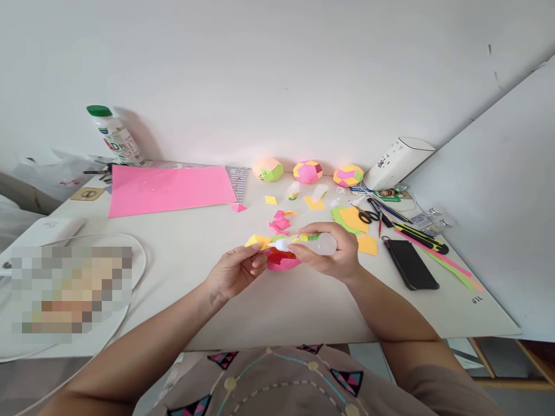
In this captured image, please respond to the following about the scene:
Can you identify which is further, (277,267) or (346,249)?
(277,267)

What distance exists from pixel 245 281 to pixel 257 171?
40.2 centimetres

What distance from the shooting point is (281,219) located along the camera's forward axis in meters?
0.49

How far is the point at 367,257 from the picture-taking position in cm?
44.4

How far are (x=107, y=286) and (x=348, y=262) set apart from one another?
436 millimetres

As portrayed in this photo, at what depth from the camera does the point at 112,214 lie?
0.45 m

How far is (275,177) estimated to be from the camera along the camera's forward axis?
57.0 cm

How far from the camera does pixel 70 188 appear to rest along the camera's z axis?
603mm

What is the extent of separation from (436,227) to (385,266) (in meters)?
0.25

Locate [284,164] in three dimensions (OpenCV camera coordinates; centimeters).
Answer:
(2.4, -19.8, 63.3)

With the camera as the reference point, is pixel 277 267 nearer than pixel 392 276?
Yes

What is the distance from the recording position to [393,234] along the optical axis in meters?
0.50

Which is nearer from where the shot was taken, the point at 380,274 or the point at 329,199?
the point at 380,274

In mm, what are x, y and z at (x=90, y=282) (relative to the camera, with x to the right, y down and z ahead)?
(-334, 177, 332)

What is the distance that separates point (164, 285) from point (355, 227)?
469mm

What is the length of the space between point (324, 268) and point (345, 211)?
14.72 inches

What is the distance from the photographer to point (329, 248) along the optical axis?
0.709 feet

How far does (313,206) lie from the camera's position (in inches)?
21.46

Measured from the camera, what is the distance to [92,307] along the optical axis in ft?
1.09

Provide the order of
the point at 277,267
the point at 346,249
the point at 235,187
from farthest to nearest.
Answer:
the point at 235,187 > the point at 277,267 > the point at 346,249

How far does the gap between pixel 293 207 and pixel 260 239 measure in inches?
9.96

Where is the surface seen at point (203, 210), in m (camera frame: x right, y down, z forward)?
(-0.193, 0.010, 0.483)

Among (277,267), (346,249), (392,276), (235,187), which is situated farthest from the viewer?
(235,187)
